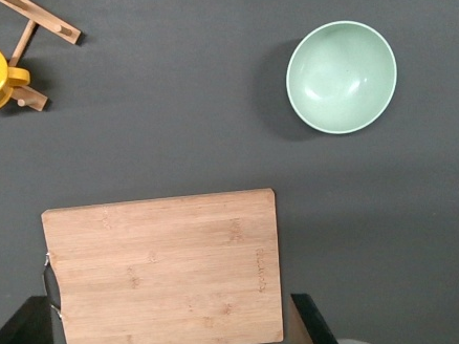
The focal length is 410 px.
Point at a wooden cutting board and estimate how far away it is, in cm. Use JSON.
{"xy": [174, 273], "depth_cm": 59.1}
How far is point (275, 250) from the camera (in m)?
0.582
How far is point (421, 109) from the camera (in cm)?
55.3
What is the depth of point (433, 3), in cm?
52.6
